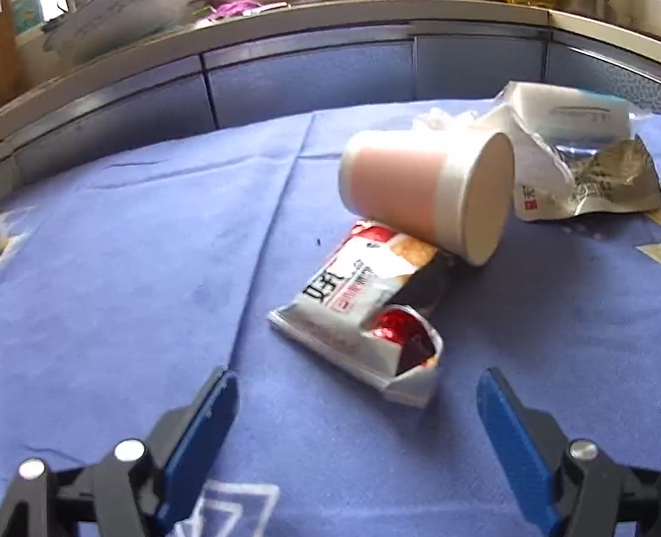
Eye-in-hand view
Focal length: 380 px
The worktop at 118,263 and the point at 189,499 differ in depth, and the closer of them is the point at 189,499.
Measured in 3D, the distance from the tipped pink paper cup at 424,196 to the point at 555,256 is 9 cm.
Seen from the camera, the tipped pink paper cup at 424,196 lies at a depth of 17 cm.
The point at 280,73 appears at a camera distance of 58 cm.
The estimated depth of the point at 147,76 from the camera is 50 cm.
Between the point at 555,256 and the point at 233,19, the one lying at greater depth is the point at 233,19.
